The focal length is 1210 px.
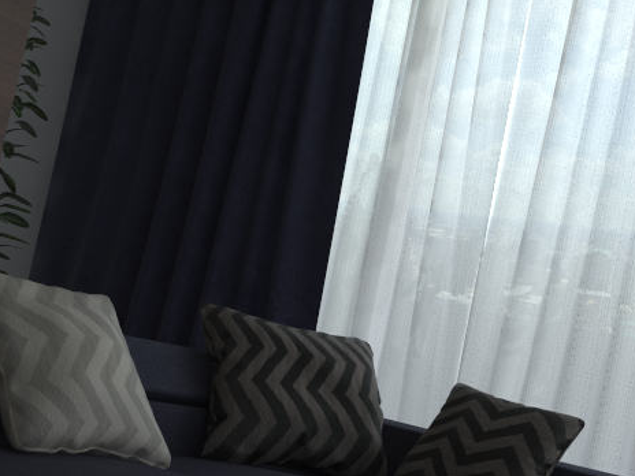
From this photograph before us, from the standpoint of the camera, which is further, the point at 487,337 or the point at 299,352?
the point at 487,337

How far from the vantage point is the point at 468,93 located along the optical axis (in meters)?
4.51

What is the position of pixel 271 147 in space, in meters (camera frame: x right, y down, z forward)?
(-0.18, -0.36, 4.83)

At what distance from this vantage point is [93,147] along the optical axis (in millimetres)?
5449

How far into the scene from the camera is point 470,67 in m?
4.51

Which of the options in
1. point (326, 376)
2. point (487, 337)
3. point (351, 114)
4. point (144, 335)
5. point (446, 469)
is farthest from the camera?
point (144, 335)

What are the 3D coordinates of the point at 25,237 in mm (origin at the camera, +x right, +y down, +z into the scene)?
(-1342, -3, 5458)

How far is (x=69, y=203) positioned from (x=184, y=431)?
231cm

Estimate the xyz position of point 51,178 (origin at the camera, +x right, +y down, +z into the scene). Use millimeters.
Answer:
(-1241, -278, 5547)

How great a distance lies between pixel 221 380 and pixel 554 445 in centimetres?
92

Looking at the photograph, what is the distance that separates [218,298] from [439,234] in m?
0.97

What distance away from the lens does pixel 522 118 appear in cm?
434

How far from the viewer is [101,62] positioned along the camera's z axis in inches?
215

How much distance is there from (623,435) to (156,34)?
2.66m

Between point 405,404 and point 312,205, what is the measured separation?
87 cm

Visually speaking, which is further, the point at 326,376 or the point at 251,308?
the point at 251,308

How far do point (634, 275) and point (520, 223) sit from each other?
18.3 inches

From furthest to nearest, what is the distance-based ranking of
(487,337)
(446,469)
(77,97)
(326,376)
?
(77,97), (487,337), (326,376), (446,469)

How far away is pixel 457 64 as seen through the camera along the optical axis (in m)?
4.48

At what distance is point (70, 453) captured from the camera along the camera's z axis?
2.67 meters

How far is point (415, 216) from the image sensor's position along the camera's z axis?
4.51 metres

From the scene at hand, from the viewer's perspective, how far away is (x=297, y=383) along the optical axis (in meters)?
3.48

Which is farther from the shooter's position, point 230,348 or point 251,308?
point 251,308
